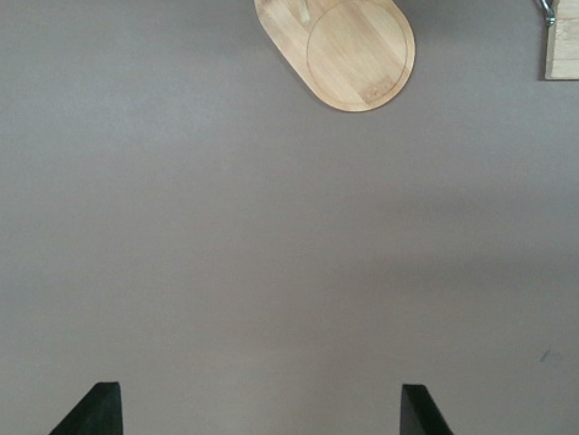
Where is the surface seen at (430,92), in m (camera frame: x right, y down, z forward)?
(0.173, -0.153, 0.584)

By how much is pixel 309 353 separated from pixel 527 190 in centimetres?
35.4

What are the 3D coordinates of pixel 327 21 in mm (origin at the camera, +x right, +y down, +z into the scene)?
(45, -231, 565)

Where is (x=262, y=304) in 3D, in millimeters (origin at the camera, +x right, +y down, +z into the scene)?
(-37, 117, 629)

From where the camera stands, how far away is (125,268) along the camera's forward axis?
62.6cm

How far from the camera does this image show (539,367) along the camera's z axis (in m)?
0.633

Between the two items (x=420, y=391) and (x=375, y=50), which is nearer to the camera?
(x=420, y=391)

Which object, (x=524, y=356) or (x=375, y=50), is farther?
(x=524, y=356)

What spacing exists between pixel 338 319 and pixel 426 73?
0.331 meters

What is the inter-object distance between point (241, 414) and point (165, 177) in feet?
1.124

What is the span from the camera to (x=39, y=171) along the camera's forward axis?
1.999 ft

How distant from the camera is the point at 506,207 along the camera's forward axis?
602mm

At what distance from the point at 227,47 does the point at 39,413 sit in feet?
1.858

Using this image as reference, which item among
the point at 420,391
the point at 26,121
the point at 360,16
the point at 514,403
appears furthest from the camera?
the point at 514,403

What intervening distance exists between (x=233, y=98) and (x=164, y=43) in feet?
0.349

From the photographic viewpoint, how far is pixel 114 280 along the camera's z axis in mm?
628

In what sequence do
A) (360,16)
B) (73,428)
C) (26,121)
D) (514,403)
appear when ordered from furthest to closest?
(514,403) → (26,121) → (360,16) → (73,428)

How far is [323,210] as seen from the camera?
1.996 feet

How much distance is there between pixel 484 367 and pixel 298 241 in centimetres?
30.8

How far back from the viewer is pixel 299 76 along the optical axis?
0.584 m

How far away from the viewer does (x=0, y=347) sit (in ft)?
2.120

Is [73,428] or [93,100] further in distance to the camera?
[93,100]

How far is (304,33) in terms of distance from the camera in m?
0.568
